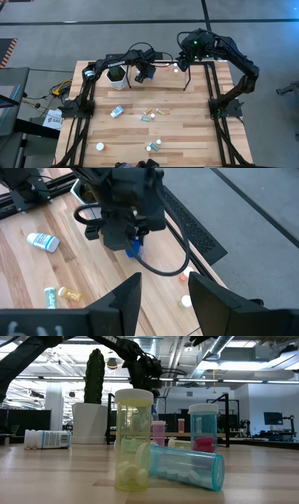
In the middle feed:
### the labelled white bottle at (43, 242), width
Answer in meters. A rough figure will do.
About 0.05 m, judging by the image.

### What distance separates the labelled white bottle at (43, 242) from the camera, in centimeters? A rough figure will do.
It's roughly 49 cm from the lens.

